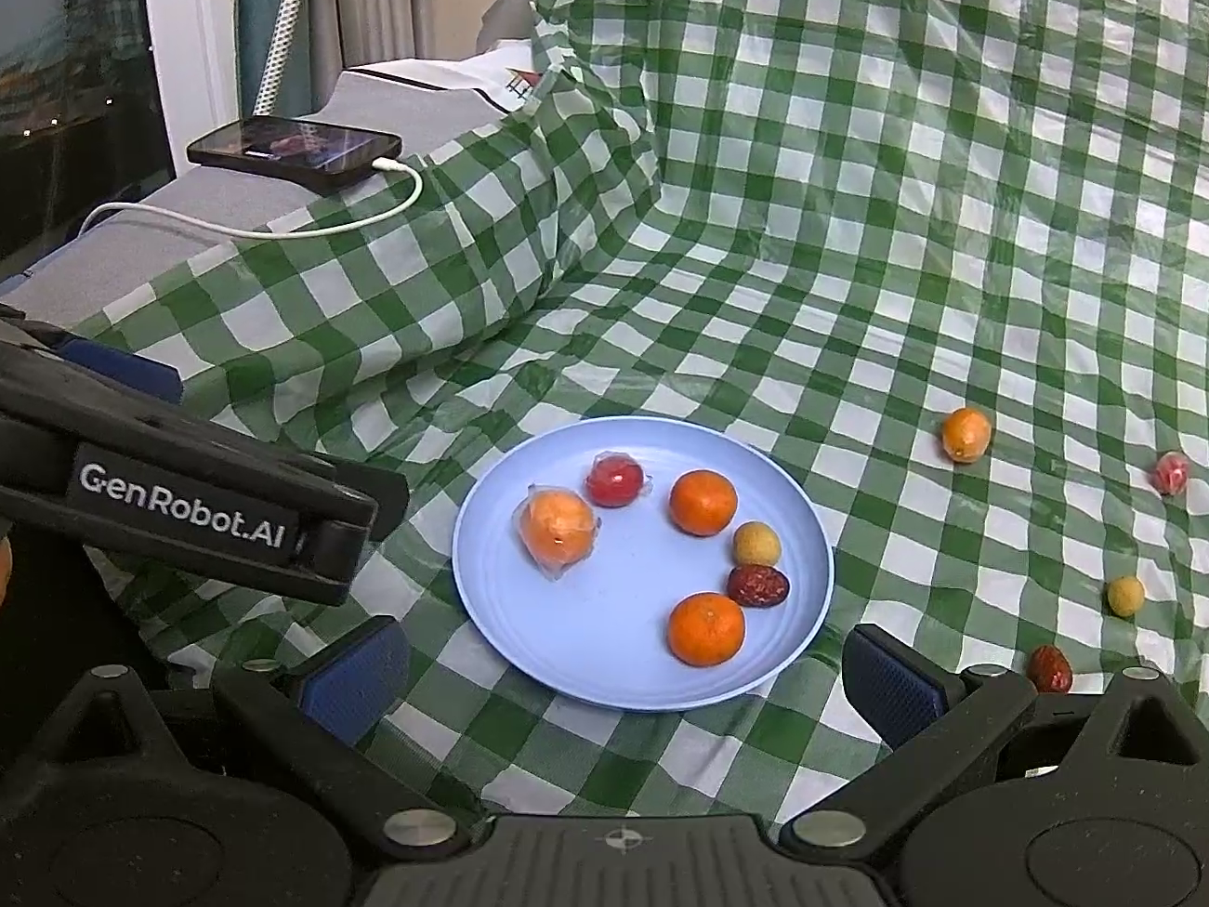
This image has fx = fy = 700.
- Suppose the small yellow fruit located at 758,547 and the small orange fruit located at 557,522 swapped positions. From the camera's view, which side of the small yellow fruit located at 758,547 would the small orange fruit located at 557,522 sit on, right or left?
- right
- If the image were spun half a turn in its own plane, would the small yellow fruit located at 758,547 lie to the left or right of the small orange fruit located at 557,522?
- left
